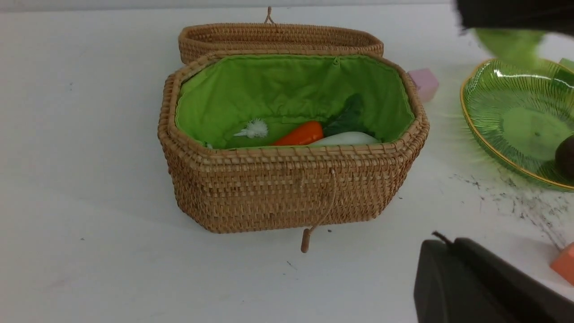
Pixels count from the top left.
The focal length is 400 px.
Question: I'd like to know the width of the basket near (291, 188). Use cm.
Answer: 25.9

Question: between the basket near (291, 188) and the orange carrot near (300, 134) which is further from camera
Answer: orange carrot

